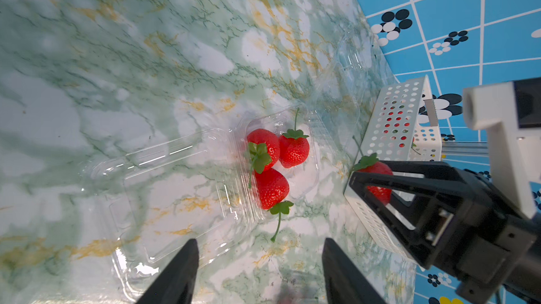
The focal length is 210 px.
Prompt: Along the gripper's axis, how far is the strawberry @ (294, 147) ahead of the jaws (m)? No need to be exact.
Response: ~0.14 m.

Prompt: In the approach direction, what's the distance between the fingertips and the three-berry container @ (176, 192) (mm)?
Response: ~73 mm.

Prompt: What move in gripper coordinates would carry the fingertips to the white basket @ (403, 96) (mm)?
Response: Right 292 mm, down 36 mm, forward 336 mm.

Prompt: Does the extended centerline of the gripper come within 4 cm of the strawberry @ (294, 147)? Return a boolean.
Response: False

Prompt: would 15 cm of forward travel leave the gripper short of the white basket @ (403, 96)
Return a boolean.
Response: True

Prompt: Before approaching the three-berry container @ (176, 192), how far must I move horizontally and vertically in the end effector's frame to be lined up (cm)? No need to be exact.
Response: Left 7 cm, down 3 cm.

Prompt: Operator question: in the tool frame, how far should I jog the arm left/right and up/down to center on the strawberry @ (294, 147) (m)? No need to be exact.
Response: Right 0.04 m, down 0.03 m.

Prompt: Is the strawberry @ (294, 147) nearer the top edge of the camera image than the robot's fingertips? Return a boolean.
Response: True.

